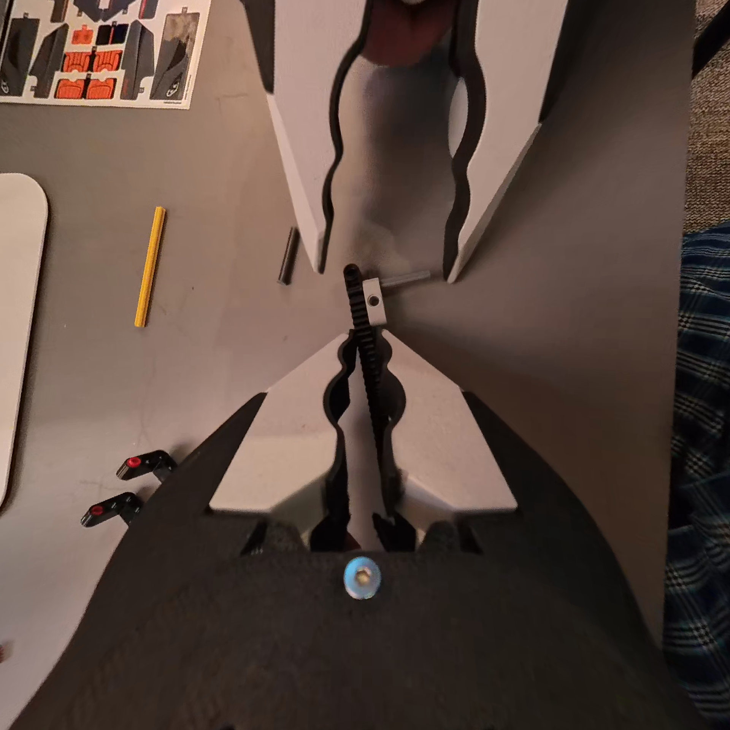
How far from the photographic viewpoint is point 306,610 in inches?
1.79

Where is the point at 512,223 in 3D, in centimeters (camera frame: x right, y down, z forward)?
(7.2, -6.9, 15.0)

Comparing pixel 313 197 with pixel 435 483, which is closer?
pixel 435 483

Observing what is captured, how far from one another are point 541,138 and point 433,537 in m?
0.186

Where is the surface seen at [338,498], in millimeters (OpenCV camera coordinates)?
(-7, 33, 75)

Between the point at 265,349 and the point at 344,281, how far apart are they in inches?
2.30

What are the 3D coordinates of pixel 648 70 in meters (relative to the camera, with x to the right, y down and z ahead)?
(0.133, -0.138, 0.144)

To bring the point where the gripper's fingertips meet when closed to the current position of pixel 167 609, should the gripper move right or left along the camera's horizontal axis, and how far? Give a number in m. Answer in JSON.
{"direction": "left", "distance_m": 0.030}

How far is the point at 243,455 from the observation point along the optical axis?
0.074 m

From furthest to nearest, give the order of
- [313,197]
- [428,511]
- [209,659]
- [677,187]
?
[677,187] → [313,197] → [428,511] → [209,659]

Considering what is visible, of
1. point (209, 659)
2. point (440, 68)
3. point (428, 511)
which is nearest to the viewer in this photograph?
point (209, 659)

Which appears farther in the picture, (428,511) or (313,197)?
(313,197)

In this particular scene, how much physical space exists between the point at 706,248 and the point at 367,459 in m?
0.234

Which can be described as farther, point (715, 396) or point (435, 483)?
point (715, 396)

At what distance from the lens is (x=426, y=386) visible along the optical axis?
0.319 ft

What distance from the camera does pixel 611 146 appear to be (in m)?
0.144

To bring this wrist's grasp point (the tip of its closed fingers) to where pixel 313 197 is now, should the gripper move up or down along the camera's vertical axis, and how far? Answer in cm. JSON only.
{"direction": "up", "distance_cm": 4.8}

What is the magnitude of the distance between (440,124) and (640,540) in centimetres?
21.8

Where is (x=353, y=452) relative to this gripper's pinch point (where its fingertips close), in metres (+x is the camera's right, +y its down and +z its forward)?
(-0.006, 0.060, 0.005)

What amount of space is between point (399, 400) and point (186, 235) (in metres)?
0.169

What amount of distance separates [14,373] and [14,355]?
1.1 centimetres

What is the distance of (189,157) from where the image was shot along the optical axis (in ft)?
0.602

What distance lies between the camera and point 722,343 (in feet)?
0.485

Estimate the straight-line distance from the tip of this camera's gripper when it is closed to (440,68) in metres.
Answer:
0.146

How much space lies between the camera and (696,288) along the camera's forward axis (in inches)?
6.37

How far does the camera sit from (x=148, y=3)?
0.641 feet

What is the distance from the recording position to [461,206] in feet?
0.404
